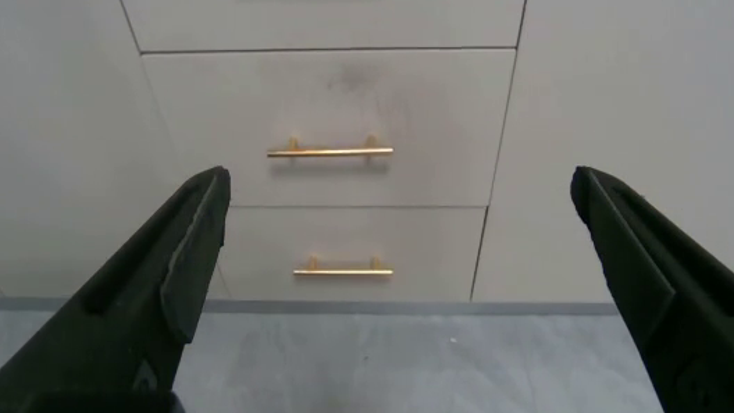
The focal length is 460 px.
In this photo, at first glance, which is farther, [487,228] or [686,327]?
[487,228]

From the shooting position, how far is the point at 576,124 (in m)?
0.56

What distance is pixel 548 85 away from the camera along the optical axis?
52.3 cm

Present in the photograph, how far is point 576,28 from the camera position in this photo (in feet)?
1.56

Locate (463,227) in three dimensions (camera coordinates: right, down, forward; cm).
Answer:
(14.7, 3.2, 69.4)

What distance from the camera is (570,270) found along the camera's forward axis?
0.77 m

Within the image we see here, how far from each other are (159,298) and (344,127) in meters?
0.50

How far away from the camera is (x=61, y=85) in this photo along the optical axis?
0.53 metres

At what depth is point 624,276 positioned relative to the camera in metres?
0.10

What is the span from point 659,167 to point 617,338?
0.31 metres

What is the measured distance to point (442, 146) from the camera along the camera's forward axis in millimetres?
587

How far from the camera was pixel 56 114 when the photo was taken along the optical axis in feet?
1.82

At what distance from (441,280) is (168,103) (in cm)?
51.5

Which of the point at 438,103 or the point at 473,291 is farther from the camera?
the point at 473,291

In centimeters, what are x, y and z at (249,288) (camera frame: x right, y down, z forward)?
(-21.0, 14.7, 82.1)

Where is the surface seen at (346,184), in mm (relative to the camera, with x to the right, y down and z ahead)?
(-28, -31, 634)

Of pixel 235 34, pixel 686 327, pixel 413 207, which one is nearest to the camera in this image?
pixel 686 327

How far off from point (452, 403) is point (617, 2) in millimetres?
582

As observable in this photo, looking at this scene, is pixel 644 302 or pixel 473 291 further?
pixel 473 291

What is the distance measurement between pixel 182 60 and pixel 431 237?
16.79 inches

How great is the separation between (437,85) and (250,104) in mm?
223

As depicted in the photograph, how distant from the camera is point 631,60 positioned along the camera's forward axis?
1.641 ft

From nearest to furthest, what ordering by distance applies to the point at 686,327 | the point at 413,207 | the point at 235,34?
the point at 686,327 → the point at 235,34 → the point at 413,207
